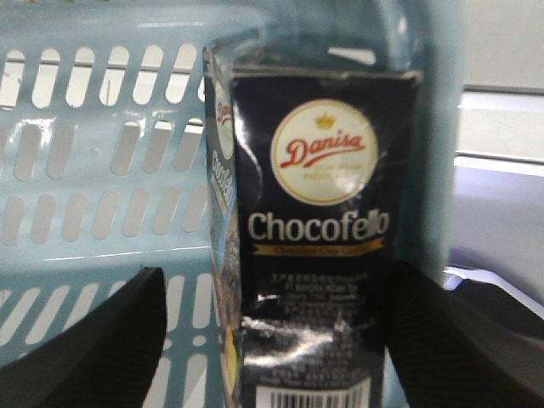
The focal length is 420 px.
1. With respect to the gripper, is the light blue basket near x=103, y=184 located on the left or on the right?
Left.
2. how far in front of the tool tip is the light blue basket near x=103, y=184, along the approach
0.137 meters.
